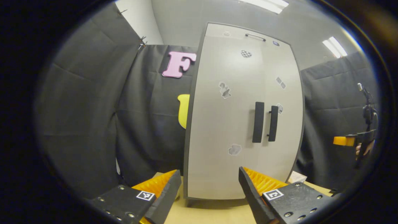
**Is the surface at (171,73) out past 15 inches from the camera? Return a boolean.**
True

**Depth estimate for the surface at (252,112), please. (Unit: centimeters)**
Approximately 35.0 centimeters

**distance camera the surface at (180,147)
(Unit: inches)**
Approximately 28.4 inches

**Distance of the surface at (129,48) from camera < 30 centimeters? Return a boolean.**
False

